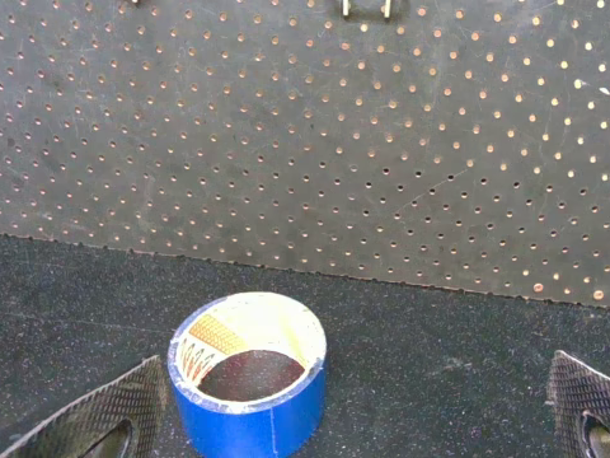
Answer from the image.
The blue tape roll seen at (x=262, y=428) lies, in relation to the pegboard seen at (x=502, y=146), on the left side of it in the image.
Vertical direction in the photo, the pegboard seen at (x=502, y=146) to the blue tape roll seen at (x=262, y=428): down.
toward the pegboard seen at (x=502, y=146), the camera-relative depth direction for the blue tape roll seen at (x=262, y=428): farther
